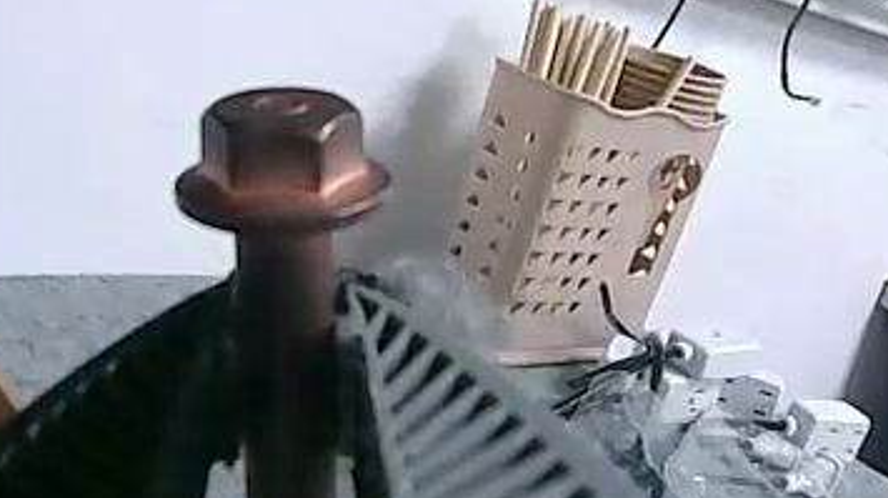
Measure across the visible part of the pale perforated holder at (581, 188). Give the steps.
Real size ≈ 15.5 cm
Opposite edges: (537, 363), (607, 105)
Size in pixels = √((607 - 537)² + (363 - 105)²) = 267 px
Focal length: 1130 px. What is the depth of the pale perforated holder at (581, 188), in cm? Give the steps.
Distance from the camera = focal length × real size / size in pixels = 1130 × 15.5 / 267 = 65.6 cm
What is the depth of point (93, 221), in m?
0.57
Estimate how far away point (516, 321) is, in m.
0.62
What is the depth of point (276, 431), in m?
0.12
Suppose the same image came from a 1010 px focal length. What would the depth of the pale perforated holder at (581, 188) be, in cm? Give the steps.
Distance from the camera = focal length × real size / size in pixels = 1010 × 15.5 / 267 = 58.6 cm
